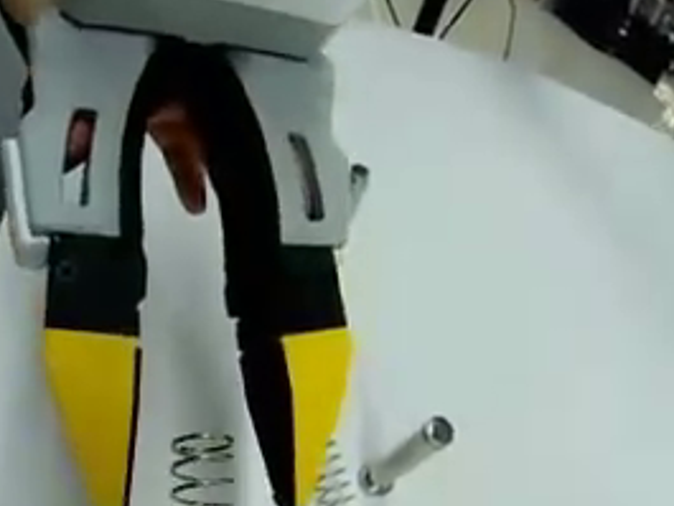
Can you tell how far the spot at (207, 273) is from the camera in centimeters? Leave out the unit.

26.6

Checking: how far is the spot at (487, 169) from my camera right now in centimeters? Leave out the unit.

43.1

Estimate the camera's range to the spot at (481, 26). Give it in centimeters. Leave out the unit.

326.2

Work out which of the spot at (120, 390) and the spot at (428, 181) is closer to the camera.

spot at (120, 390)

At what distance from the camera does the spot at (275, 102) appear in centimeters? Leave out the unit.

14.6

Calculate the distance from the spot at (207, 273) to the spot at (275, 102). Give it in centimeters. Leave out the unit.

13.9

